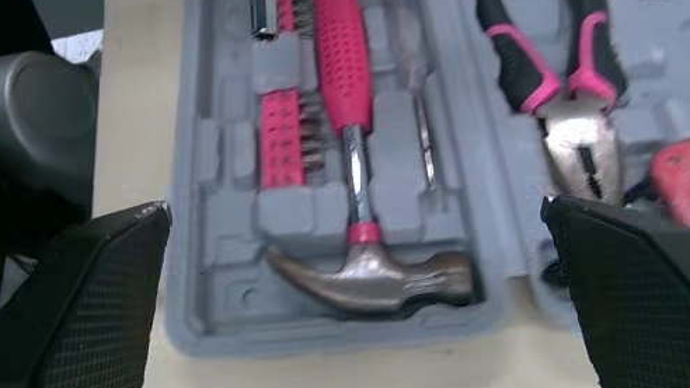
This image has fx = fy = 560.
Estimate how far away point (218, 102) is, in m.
0.257
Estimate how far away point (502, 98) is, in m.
0.223
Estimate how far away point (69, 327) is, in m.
0.061
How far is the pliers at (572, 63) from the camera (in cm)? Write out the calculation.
True size ≈ 4.8 cm
Endpoints: (499, 83), (614, 52)
Apparent size = √((614 − 499)² + (83 − 52)²) = 119 px
Depth = focal length × true size ÷ apparent size = 560 × 4.8 ÷ 119 = 22.6 cm
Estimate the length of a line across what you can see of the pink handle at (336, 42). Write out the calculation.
True size ≈ 2.2 cm
Endpoints: (317, 45), (365, 39)
Apparent size = √((365 − 317)² + (45 − 39)²) = 48 px
